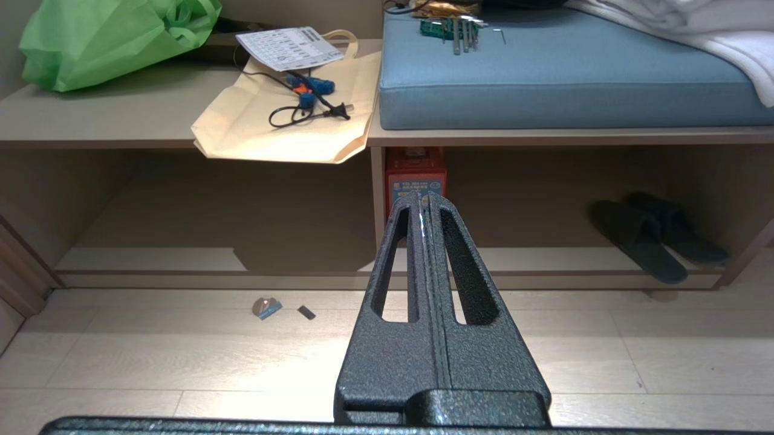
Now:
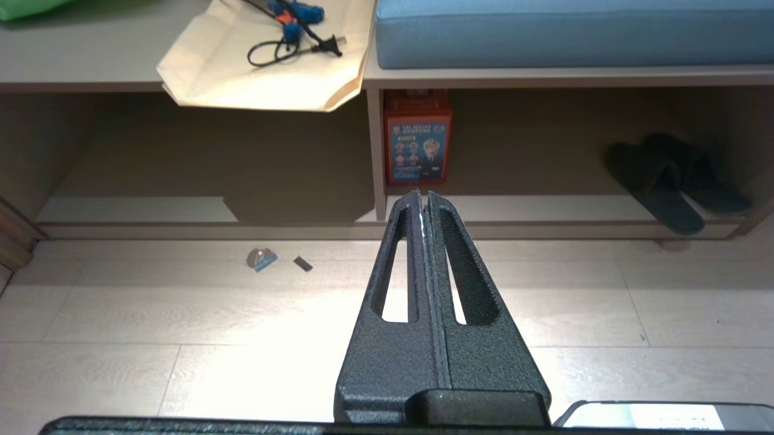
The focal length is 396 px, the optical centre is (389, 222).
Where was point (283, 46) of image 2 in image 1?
[299, 111]
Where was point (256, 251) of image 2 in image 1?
[262, 300]
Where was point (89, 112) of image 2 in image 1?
[116, 172]
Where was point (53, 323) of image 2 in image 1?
[58, 369]
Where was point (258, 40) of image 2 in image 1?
[278, 106]
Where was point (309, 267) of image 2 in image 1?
[313, 315]
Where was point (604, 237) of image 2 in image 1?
[595, 287]
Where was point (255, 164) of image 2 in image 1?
[265, 218]
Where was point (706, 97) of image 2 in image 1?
[677, 160]
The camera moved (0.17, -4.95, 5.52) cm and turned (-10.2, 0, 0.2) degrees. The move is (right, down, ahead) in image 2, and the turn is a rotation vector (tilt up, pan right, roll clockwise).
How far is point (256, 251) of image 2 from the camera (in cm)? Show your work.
Same point in image 1: (262, 300)
Lens distortion: small
Corrected for the turn = (262, 300) rotated by (10.2, 0, -0.2) degrees = (265, 229)
Shift in y = 229 - 251 = -22 px
Pixels from centre = 229 - 222 = 7 px
Depth = (focal length · move down - pixels from centre · move ahead) / shift = (396 · (-4.95) - 7 · 5.52) / (-22) = (-1960.2 - 38.64) / (-22) = -1998.84 / (-22) = 90.9 cm
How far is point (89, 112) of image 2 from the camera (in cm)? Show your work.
Same point in image 1: (116, 172)
Lens distortion: small
Corrected for the turn = (116, 172) rotated by (10.2, 0, -0.2) degrees = (105, 99)
Shift in x = 105 - 89 = 16 px
Pixels from centre = 105 - 389 = -284 px
Depth = (focal length · move right - pixels from centre · move ahead) / shift = (396 · 0.17 - (-284) · 5.52) / 16 = (67.32 - (-1567.68)) / 16 = 1635 / 16 = 102.2 cm
